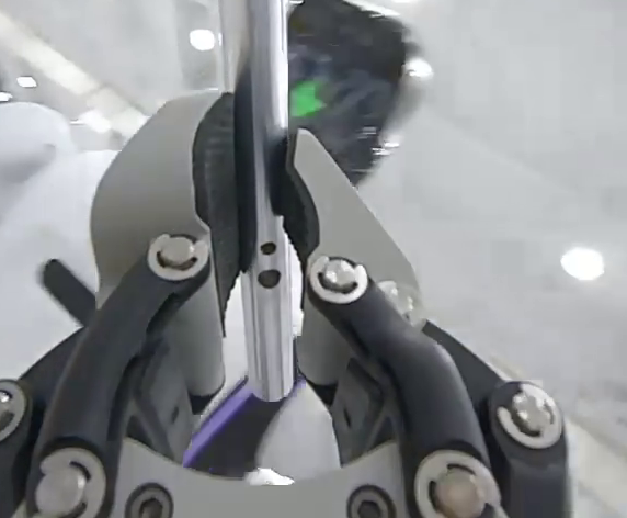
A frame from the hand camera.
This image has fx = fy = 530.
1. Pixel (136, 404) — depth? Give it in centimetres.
About 7.9 centimetres.
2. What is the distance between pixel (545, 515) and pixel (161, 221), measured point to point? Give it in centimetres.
roughly 7.2 centimetres
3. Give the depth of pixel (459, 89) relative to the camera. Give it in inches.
Maybe 157.8 inches.
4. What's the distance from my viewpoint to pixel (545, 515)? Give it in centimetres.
The camera is 7.3 centimetres from pixel (545, 515).
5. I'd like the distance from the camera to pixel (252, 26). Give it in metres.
Somewhere near 0.105 metres.
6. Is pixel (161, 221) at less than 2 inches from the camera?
no
